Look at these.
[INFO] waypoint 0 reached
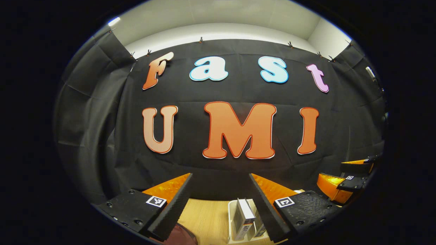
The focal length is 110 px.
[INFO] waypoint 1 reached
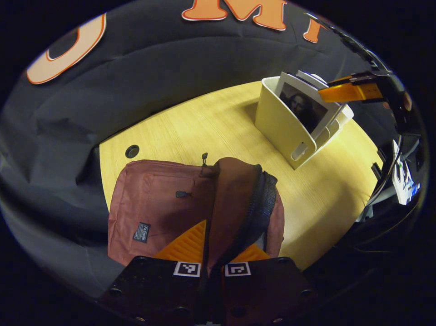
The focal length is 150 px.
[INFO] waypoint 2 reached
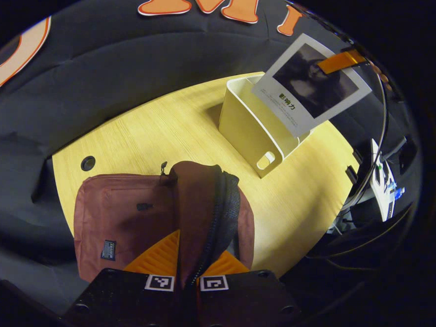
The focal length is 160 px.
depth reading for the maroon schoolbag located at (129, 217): 26.2 cm
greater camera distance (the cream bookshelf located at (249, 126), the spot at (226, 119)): the spot at (226, 119)
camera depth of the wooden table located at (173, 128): 47.5 cm
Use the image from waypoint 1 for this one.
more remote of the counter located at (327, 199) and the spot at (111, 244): the counter located at (327, 199)
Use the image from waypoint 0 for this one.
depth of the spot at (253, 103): 43.3 cm
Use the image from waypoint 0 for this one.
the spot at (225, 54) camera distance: 48.0 cm
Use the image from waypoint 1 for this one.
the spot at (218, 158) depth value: 42.5 cm
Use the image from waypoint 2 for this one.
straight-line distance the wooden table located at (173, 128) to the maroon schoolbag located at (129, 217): 33.1 cm
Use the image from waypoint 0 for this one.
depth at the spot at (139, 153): 49.5 cm
